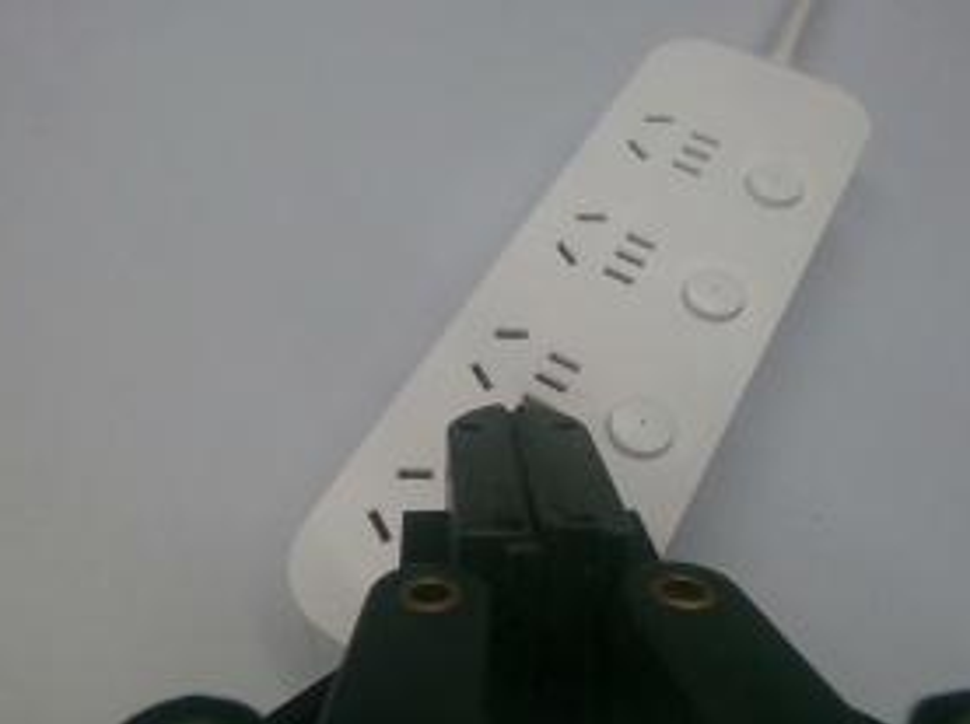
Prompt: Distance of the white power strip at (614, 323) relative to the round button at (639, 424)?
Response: The white power strip at (614, 323) lies at a distance from the round button at (639, 424) of about 28mm.

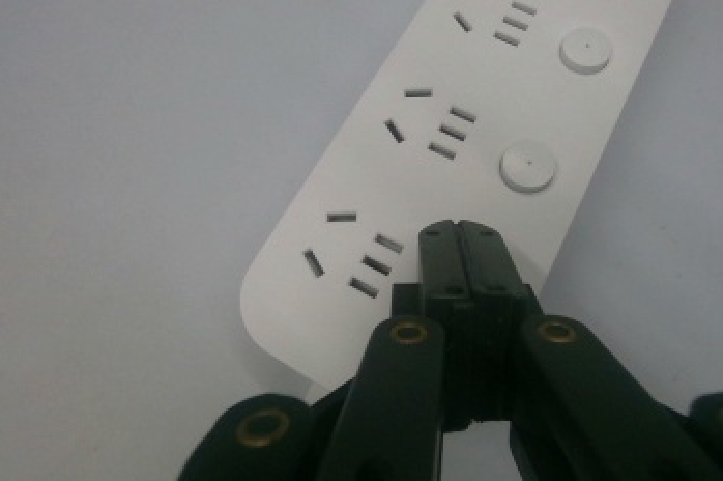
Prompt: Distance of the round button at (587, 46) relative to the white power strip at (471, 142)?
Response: The round button at (587, 46) lies at a distance from the white power strip at (471, 142) of about 46mm.

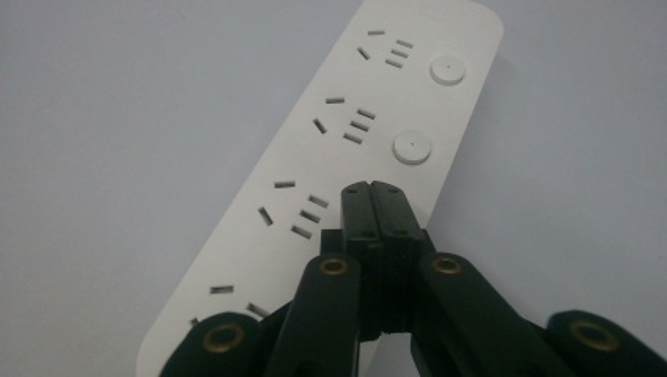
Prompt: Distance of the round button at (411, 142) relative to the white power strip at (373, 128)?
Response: The round button at (411, 142) lies at a distance from the white power strip at (373, 128) of about 16mm.

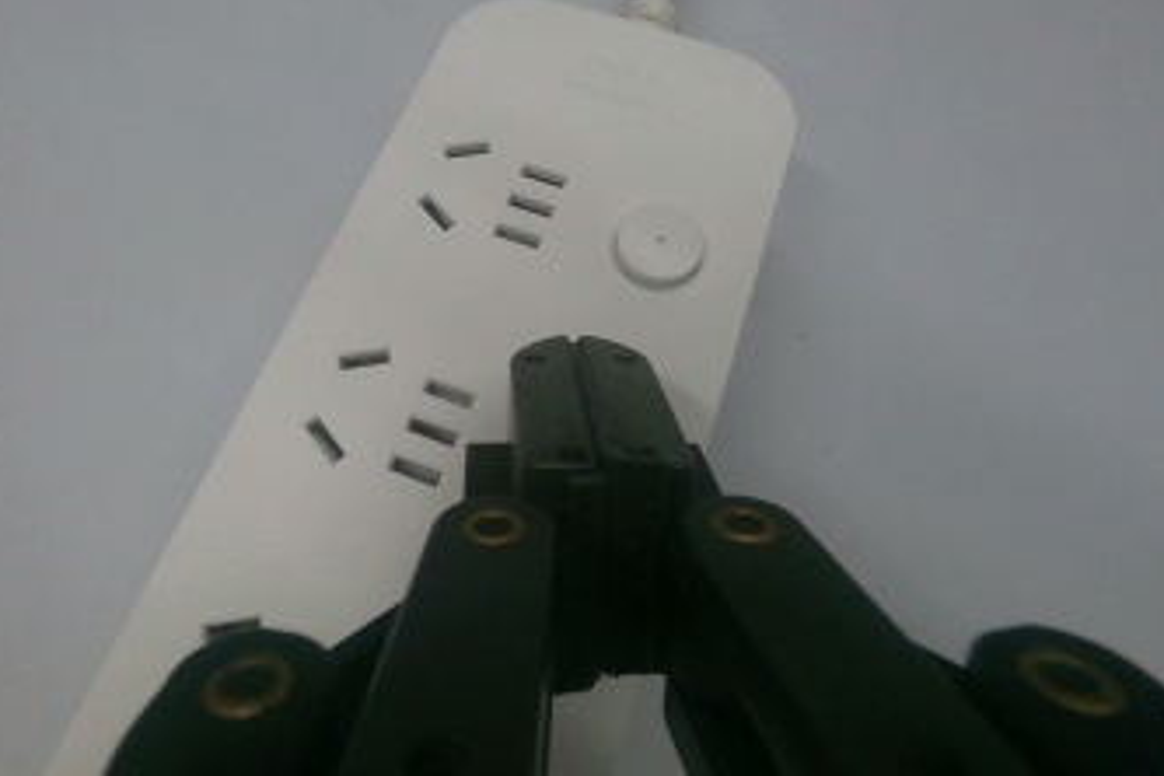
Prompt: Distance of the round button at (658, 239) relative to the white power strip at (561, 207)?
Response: The round button at (658, 239) lies at a distance from the white power strip at (561, 207) of about 17mm.

